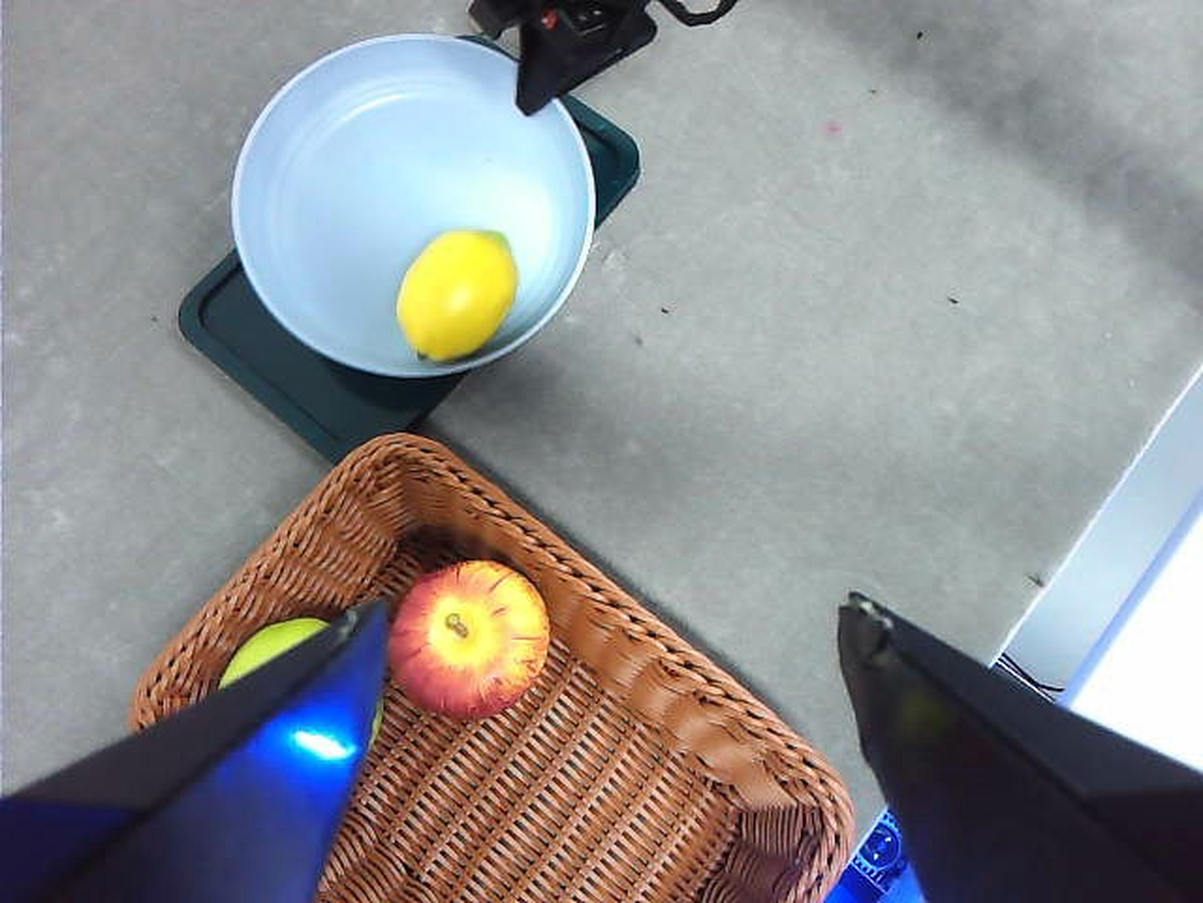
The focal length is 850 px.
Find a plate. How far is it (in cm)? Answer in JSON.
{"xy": [358, 168], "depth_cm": 51.4}
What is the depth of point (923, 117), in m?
0.53
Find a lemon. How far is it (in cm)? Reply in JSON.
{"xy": [457, 294], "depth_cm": 45.4}
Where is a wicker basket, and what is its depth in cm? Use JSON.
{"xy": [564, 791], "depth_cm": 42.6}
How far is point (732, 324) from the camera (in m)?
0.50
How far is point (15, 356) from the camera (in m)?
0.53
